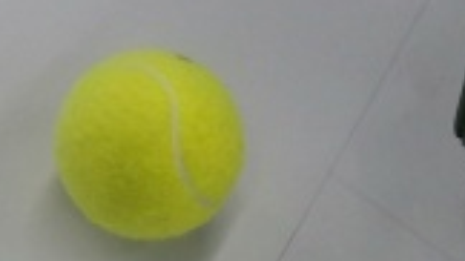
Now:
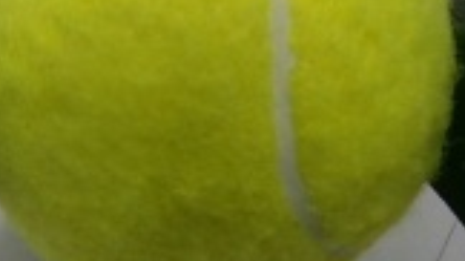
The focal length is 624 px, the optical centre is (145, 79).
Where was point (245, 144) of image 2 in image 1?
[174, 143]
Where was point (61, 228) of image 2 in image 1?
[85, 186]
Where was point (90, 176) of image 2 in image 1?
[103, 157]
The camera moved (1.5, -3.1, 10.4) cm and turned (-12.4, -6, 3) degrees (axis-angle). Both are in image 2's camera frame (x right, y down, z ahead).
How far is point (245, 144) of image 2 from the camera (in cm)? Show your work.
In image 1: (174, 143)
Lens distortion: small
With the camera's turn undone = (174, 143) rotated by (12.4, 6, -3) degrees = (240, 4)
Shift in y = 4 - 144 = -140 px
Pixels from centre = 4 - 79 = -75 px
Depth = (focal length · move down - pixels from centre · move ahead) / shift = (624 · (-3.1) - (-75) · 10.4) / (-140) = (-1934.4 - (-780)) / (-140) = -1154.4 / (-140) = 8.2 cm
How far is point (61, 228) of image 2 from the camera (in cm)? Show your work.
In image 1: (85, 186)
Lens distortion: small
With the camera's turn undone = (85, 186) rotated by (12.4, 6, -3) degrees = (153, 51)
Shift in y = 51 - 228 = -177 px
Pixels from centre = 51 - 79 = -28 px
Depth = (focal length · move down - pixels from centre · move ahead) / shift = (624 · (-3.1) - (-28) · 10.4) / (-177) = (-1934.4 - (-291.2)) / (-177) = -1643.2 / (-177) = 9.3 cm
